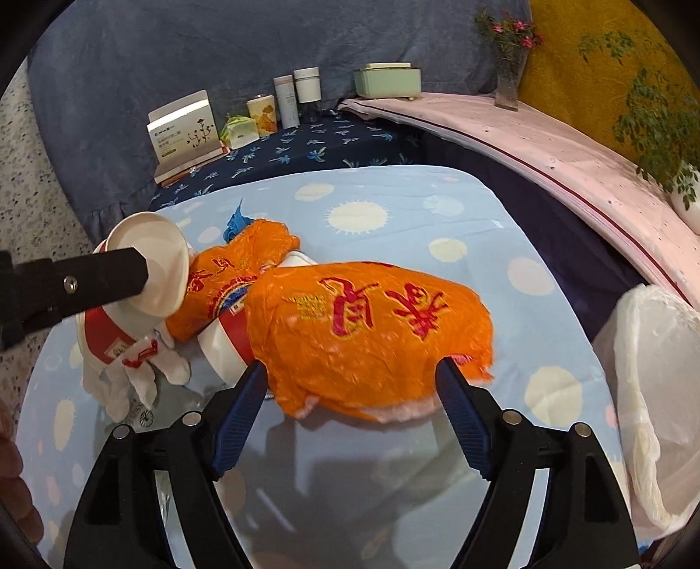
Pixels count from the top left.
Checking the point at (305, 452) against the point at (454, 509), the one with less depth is the point at (454, 509).
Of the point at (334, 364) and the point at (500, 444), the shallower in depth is the point at (500, 444).
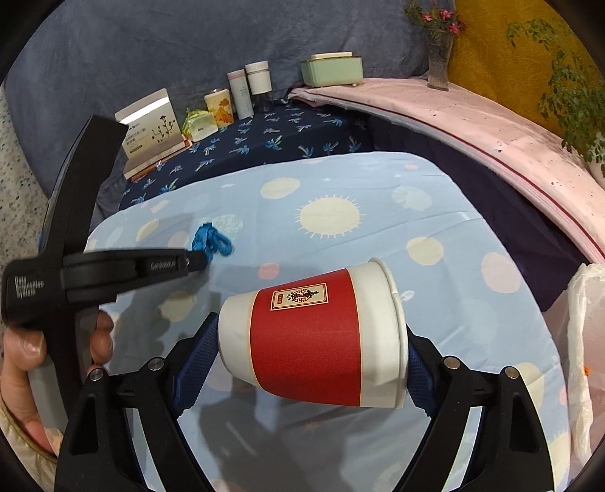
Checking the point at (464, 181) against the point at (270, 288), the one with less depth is the point at (270, 288).
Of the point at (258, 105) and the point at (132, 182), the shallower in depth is the point at (132, 182).
